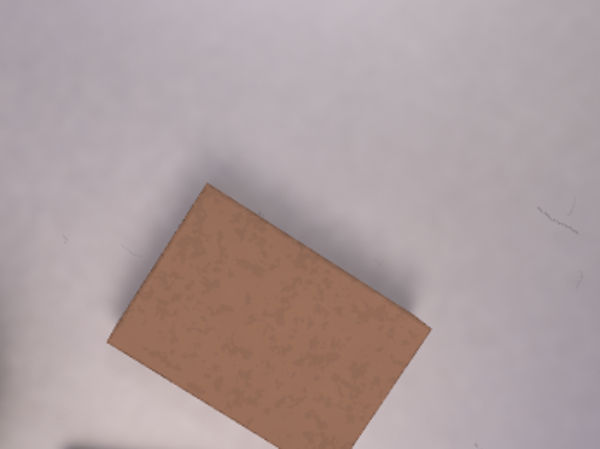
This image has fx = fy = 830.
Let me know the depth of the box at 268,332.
About 24.7 cm from the camera.

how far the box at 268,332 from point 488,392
They're about 8.3 cm apart.

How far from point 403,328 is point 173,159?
That's roughly 8.9 cm.

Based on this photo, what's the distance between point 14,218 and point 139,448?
I get 8.6 cm.

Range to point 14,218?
That's 26.0 cm.

